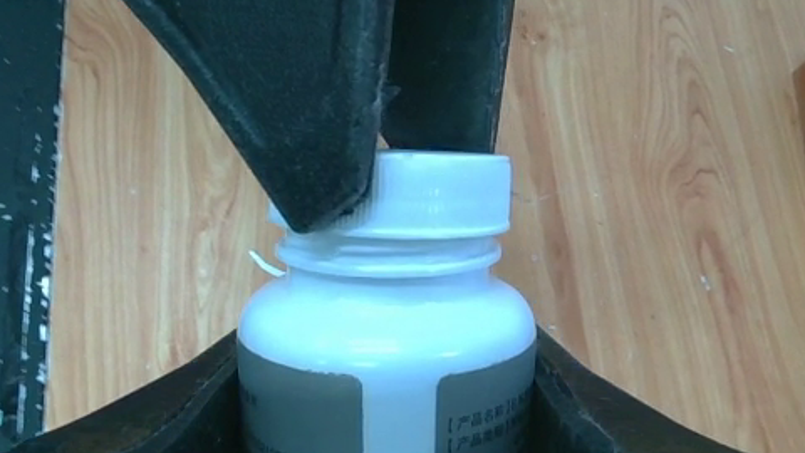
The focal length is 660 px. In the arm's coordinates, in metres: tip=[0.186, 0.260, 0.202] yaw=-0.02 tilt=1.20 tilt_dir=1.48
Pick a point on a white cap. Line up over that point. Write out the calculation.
White cap: at (428, 195)
Where the gripper would land: (392, 331)
Offset right in the image ≈ -0.003 m
Offset up in the image ≈ 0.008 m
Image right, in the arm's axes = (cos(yaw), sin(yaw)) = (cos(-0.02), sin(-0.02)) = (1.000, -0.020)
Image up, in the arm's axes = (-sin(yaw), cos(yaw)) = (0.020, 1.000)
Move = offset right × image right + offset up × image up = -0.003 × (1.000, -0.020) + 0.008 × (0.020, 1.000) = (-0.003, 0.008) m
Target = tip + move = (0.186, 0.260) + (-0.003, 0.008) = (0.183, 0.268) m
Length of the move = √((-0.003)² + 0.008²) = 0.009 m
Lined up to begin with (within 0.02 m)? 0.009 < 0.02, so yes
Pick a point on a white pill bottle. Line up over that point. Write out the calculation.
White pill bottle: at (386, 354)
Where the gripper would land: (392, 331)
Offset right in the image ≈ -0.009 m
Offset up in the image ≈ -0.014 m
Image right, in the arm's axes = (cos(yaw), sin(yaw)) = (cos(-0.02), sin(-0.02)) = (1.000, -0.020)
Image up, in the arm's axes = (-sin(yaw), cos(yaw)) = (0.020, 1.000)
Move = offset right × image right + offset up × image up = -0.009 × (1.000, -0.020) + (-0.014) × (0.020, 1.000) = (-0.009, -0.014) m
Target = tip + move = (0.186, 0.260) + (-0.009, -0.014) = (0.177, 0.246) m
Length of the move = √((-0.009)² + (-0.014)²) = 0.017 m
Lined up to begin with (within 0.02 m)? 0.017 < 0.02, so yes
